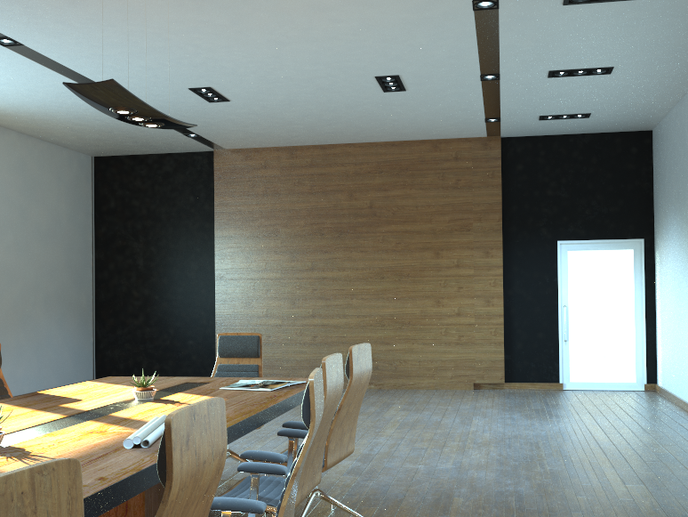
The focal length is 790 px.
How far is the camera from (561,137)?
11.5 meters

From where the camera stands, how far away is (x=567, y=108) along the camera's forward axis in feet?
32.3

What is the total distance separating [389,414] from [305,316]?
10.2ft

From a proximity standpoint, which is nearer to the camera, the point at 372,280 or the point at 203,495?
the point at 203,495

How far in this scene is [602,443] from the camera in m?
7.30

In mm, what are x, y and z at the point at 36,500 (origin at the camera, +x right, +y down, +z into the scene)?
(-566, 445, 1447)

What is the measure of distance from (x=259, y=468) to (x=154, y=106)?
22.9 feet

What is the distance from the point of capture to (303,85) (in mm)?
8692

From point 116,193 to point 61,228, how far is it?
46.5 inches

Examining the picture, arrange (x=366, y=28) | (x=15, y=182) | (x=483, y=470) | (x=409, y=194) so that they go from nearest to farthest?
(x=483, y=470) < (x=366, y=28) < (x=15, y=182) < (x=409, y=194)

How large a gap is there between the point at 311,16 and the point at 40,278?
6769 millimetres

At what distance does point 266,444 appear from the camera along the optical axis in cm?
751

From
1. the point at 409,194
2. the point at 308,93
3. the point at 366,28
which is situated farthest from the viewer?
the point at 409,194

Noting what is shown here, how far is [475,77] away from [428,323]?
14.2ft

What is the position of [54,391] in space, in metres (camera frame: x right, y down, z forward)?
(-1.97, 0.90, 5.36)

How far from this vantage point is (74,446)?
3364 mm

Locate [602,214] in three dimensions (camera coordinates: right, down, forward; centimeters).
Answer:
(372, -64, 1132)

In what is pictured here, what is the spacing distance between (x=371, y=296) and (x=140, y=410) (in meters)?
7.62

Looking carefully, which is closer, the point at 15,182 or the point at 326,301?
the point at 15,182

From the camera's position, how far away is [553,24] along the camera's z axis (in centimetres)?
677

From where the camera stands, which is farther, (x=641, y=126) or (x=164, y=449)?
(x=641, y=126)

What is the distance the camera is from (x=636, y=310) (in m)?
11.2

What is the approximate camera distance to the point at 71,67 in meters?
7.92
